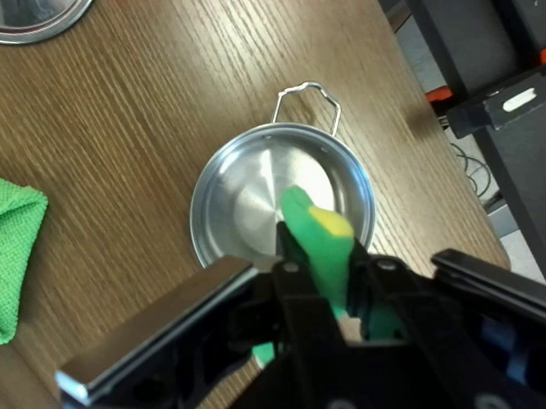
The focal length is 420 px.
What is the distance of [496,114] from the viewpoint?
0.772ft

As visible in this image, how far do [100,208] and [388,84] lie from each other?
0.191 metres

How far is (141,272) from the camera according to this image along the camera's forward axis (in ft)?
0.810

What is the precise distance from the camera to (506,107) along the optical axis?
236mm

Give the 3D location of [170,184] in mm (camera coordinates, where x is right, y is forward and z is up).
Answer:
(-61, 246, 12)

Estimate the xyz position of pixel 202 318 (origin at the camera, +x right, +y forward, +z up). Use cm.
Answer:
(-1.7, 10.0, -2.8)

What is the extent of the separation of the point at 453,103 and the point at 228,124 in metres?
0.144

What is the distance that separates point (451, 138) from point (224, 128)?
0.147m

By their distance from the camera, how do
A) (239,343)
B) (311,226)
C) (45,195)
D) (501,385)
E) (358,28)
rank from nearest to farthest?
1. (501,385)
2. (239,343)
3. (311,226)
4. (45,195)
5. (358,28)

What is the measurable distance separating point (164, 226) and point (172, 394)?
0.172 m

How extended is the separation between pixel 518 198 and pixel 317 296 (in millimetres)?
230

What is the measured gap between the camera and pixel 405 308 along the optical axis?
10.4 centimetres

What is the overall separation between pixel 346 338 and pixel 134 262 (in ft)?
0.596

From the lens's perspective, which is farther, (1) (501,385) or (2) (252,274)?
(2) (252,274)

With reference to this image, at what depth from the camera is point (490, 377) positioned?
0.080 metres

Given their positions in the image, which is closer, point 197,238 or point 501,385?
point 501,385

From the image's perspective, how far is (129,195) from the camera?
243mm

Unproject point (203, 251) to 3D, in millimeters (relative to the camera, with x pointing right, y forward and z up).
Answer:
(-40, 238, -27)

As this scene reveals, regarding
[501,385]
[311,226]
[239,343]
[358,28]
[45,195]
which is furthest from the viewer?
[358,28]

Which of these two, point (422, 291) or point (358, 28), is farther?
point (358, 28)

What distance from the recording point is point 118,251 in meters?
0.243

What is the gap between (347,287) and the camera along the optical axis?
0.143 metres

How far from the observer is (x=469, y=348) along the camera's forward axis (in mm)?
89
